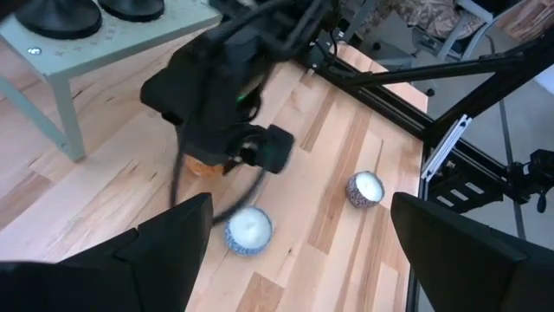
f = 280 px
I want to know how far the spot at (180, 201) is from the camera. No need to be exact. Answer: 15 inches
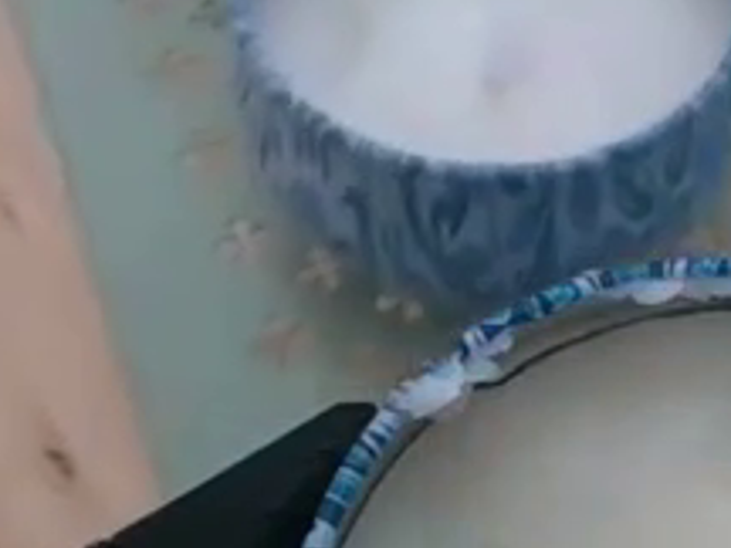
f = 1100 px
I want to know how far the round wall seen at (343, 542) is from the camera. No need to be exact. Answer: 3 inches
